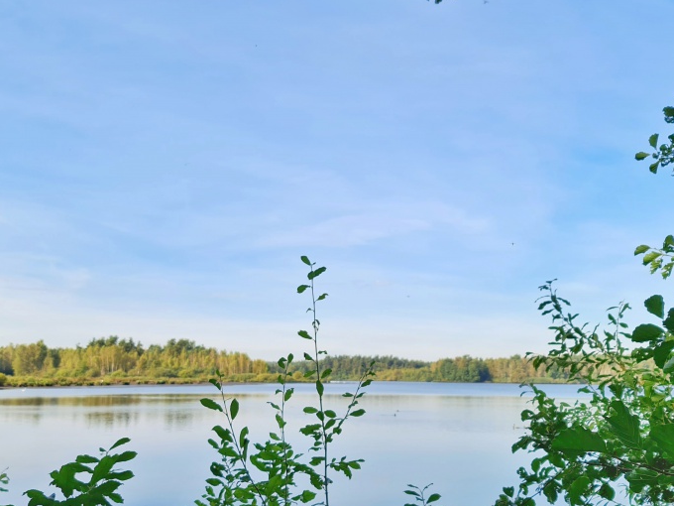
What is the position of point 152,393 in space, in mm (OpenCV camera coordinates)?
(-11870, 9014, 39532)

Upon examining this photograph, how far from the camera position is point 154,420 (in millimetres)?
20099

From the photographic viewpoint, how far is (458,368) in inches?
1467

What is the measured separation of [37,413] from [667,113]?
963 inches

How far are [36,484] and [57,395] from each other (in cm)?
3012

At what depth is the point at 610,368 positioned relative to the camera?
2877 mm

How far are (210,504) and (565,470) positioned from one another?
124 cm

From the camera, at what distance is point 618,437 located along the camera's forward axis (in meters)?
0.93

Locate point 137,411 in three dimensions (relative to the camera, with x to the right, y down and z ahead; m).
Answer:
(-7.80, 6.18, 24.00)

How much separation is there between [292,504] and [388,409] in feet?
83.6

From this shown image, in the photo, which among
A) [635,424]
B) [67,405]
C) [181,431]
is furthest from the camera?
[67,405]

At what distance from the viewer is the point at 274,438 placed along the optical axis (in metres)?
2.34

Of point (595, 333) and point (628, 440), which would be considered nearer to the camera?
point (628, 440)

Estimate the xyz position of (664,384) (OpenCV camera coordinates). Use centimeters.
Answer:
(139, 56, 274)

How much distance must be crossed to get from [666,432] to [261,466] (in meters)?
1.54

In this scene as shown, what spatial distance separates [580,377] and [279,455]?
57.6 inches

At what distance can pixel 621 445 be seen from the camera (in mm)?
983

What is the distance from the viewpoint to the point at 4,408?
24.9 metres

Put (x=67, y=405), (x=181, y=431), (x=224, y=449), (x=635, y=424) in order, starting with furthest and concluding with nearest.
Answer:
(x=67, y=405)
(x=181, y=431)
(x=224, y=449)
(x=635, y=424)

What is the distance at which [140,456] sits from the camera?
41.1ft

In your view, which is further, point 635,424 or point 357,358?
point 357,358

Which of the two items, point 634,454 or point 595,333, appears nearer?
point 634,454

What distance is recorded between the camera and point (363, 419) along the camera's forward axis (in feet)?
70.7
